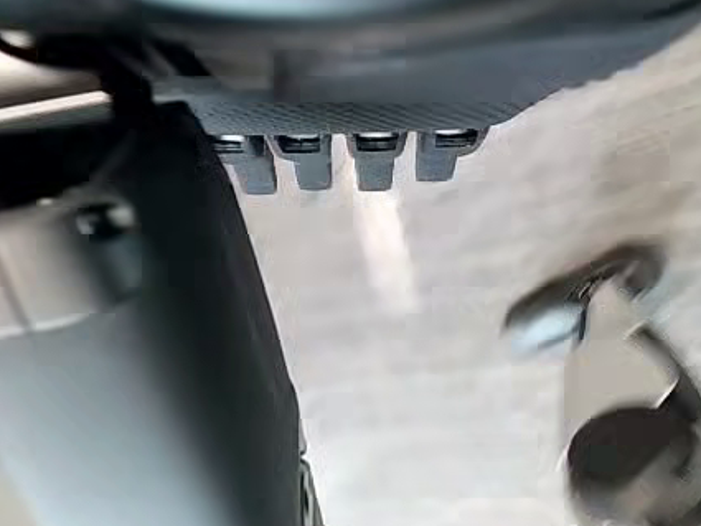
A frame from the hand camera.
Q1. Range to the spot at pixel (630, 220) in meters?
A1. 0.568

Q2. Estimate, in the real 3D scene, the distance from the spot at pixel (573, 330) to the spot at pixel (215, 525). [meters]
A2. 0.616

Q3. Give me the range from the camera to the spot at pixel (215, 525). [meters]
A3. 0.061

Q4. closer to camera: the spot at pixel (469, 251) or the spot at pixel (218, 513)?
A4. spot at pixel (218, 513)

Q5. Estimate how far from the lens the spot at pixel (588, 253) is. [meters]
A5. 0.595

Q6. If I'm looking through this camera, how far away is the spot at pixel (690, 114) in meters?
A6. 0.521

